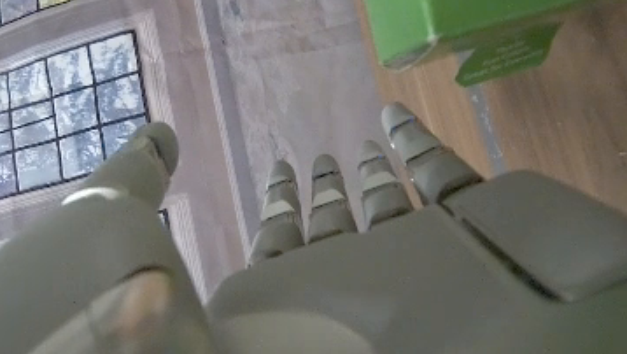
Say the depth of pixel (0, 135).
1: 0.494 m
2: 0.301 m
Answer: 1: 0.494 m
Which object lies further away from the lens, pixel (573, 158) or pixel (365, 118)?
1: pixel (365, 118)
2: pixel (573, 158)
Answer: 1: pixel (365, 118)
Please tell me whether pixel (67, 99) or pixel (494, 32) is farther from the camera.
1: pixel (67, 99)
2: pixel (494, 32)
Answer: 1: pixel (67, 99)
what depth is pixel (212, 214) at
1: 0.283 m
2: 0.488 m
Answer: 2: 0.488 m
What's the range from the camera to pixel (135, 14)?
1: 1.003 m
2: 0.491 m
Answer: 2: 0.491 m
